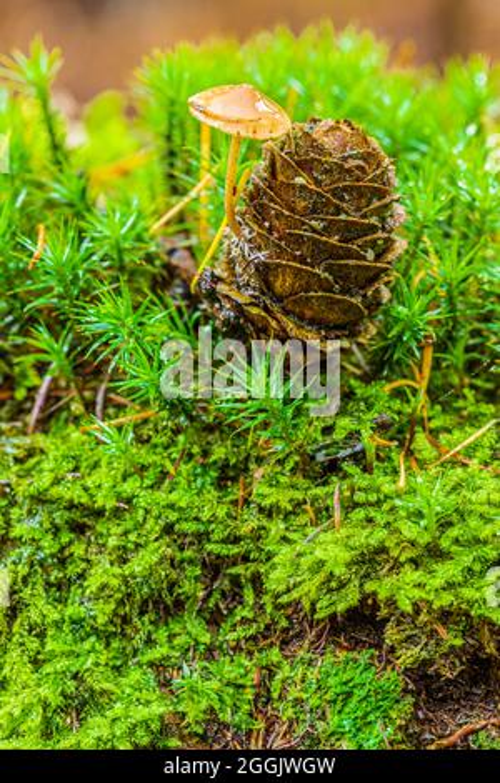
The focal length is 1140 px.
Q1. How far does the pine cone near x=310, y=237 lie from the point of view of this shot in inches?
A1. In camera coordinates, the pine cone near x=310, y=237 has a depth of 6.2 inches.

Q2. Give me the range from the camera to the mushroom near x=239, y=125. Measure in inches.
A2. In this image, the depth of the mushroom near x=239, y=125 is roughly 6.1 inches.

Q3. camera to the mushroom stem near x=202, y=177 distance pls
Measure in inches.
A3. Relative to the camera, the mushroom stem near x=202, y=177 sits at a depth of 7.3 inches.

